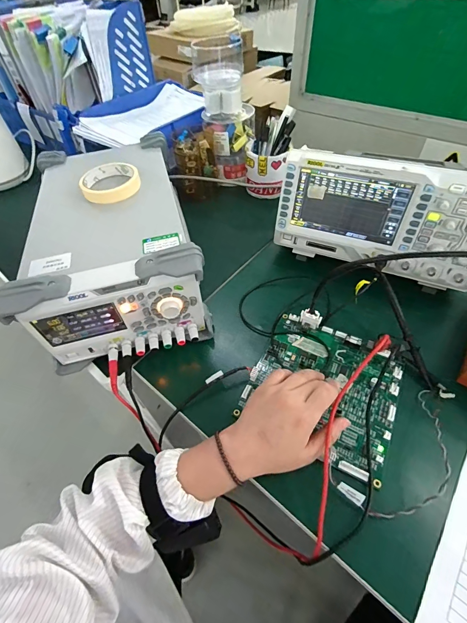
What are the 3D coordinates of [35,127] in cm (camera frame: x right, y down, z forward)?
(-63.6, -59.2, 94.2)

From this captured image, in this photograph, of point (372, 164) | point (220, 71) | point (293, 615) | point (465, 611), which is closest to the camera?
point (465, 611)

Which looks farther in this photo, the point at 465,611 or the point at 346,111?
the point at 346,111

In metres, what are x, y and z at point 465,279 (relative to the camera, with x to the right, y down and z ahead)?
(0.333, -0.046, 0.449)

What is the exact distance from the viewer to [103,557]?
31.0 centimetres

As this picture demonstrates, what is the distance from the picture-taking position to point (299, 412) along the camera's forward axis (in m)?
0.328

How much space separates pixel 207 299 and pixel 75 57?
2.233 feet

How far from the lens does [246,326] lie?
19.06 inches

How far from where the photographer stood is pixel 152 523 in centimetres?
32.6

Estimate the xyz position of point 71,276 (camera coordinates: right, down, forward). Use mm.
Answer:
(-197, -42, 363)

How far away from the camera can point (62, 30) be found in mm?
675

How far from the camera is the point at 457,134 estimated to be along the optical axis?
1.050 m

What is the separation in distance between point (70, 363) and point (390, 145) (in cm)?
132.7

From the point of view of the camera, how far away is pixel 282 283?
515 mm

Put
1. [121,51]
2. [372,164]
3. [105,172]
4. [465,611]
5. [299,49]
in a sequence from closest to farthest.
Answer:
1. [465,611]
2. [372,164]
3. [105,172]
4. [121,51]
5. [299,49]

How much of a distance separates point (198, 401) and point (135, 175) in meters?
0.359

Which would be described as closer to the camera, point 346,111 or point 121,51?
point 121,51

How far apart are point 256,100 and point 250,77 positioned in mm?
416

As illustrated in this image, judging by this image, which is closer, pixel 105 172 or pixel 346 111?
pixel 105 172

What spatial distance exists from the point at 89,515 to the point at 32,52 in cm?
101.5

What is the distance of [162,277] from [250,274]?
22.3 centimetres

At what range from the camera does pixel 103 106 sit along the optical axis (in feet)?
2.586

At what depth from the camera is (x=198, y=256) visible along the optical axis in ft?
1.183
